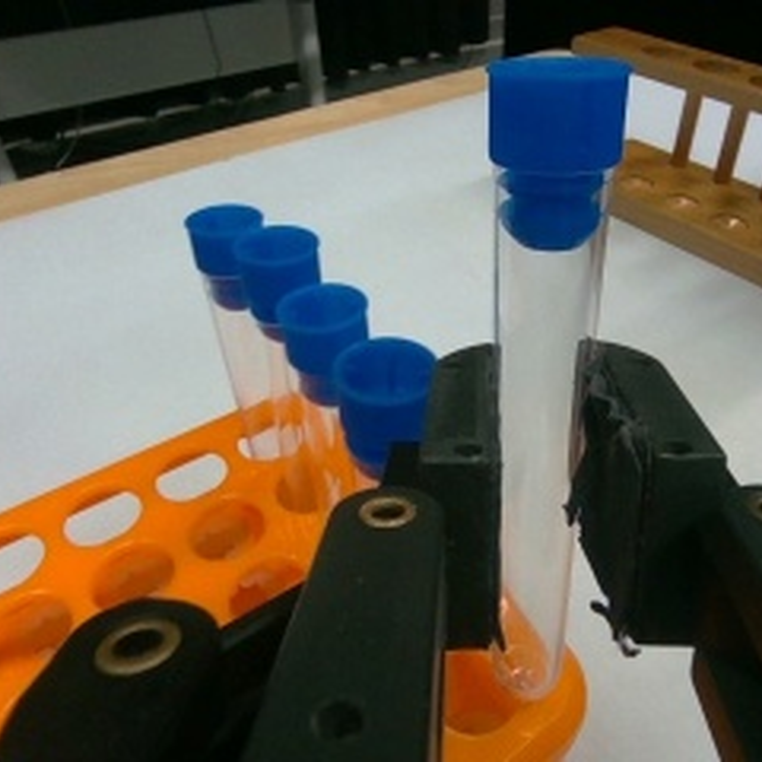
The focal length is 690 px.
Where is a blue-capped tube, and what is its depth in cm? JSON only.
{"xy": [557, 96], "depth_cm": 6.6}
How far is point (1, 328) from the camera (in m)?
0.300
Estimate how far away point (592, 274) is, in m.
0.077
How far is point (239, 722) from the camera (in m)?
0.064
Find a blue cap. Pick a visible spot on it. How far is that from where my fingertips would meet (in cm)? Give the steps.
Where the fingertips would meet: at (534, 428), depth ≈ 11.4 cm
Blue cap: at (385, 366), depth ≈ 9.4 cm
Forward = object depth - fingertip depth = 9.4 - 11.4 = -2.0 cm
Right of the fingertips ≈ -2.2 cm
Down from the fingertips ≈ -1.0 cm
Distance = sqrt(forward^2 + right^2 + down^2) = sqrt((-2.0)^2 + (-2.2)^2 + (-1.0)^2) = 3.1 cm
